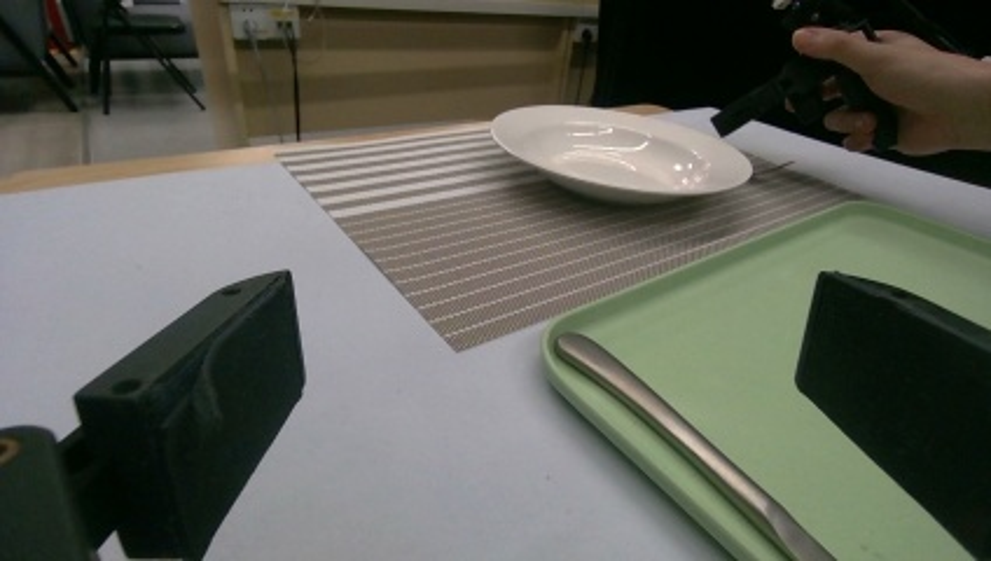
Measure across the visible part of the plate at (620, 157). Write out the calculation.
Physical size ≈ 19.6 cm
Edge pixels: (492, 132), (742, 182)
Apparent size = √((742 - 492)² + (182 - 132)²) = 255 px
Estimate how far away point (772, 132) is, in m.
0.65
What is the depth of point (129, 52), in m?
2.77
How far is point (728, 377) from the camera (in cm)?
23.5
